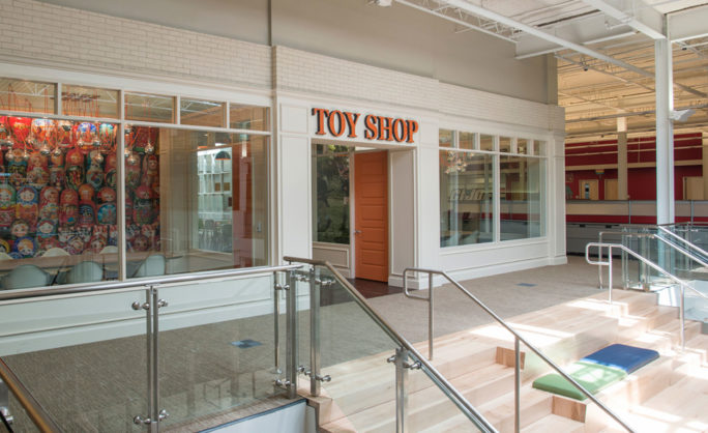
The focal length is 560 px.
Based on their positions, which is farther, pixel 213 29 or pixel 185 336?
pixel 213 29

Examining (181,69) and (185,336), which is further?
(181,69)

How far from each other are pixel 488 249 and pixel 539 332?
4302mm

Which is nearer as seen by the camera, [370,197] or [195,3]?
[195,3]

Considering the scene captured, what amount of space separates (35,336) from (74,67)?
380 centimetres

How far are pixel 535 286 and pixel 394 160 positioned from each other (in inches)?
129

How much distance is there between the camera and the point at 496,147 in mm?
11117

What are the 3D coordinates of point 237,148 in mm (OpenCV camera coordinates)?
(-1481, -862, 7102)

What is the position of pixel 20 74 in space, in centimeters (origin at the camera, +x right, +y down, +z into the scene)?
(-326, -139, 546)

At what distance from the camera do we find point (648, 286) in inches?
359

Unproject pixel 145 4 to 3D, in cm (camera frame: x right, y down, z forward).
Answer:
(-235, -239, 630)

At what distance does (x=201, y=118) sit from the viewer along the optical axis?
6.76m

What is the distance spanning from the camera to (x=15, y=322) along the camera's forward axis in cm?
310

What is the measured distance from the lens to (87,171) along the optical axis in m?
5.89

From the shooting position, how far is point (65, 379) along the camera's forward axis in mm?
3150

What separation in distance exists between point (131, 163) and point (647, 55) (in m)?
12.4

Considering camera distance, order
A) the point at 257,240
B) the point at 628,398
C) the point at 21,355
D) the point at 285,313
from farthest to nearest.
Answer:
1. the point at 257,240
2. the point at 628,398
3. the point at 285,313
4. the point at 21,355

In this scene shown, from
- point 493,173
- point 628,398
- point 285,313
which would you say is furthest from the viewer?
point 493,173

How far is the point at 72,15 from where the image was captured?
574 centimetres

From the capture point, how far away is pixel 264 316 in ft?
13.6

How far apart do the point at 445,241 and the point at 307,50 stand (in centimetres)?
419

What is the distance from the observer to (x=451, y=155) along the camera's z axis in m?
10.1

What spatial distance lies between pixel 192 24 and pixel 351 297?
4315 millimetres
